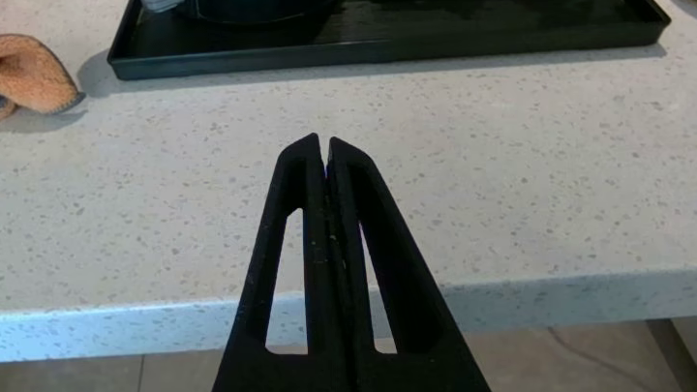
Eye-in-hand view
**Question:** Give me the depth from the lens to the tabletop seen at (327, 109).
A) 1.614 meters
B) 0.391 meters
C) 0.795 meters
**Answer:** B

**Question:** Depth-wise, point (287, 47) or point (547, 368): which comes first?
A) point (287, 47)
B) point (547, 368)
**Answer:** A

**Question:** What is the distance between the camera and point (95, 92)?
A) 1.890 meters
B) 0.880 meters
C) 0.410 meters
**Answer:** C

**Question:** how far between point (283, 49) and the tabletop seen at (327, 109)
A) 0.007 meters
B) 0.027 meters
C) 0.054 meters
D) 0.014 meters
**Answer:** C

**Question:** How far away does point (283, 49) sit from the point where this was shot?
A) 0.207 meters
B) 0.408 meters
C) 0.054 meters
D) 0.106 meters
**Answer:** B

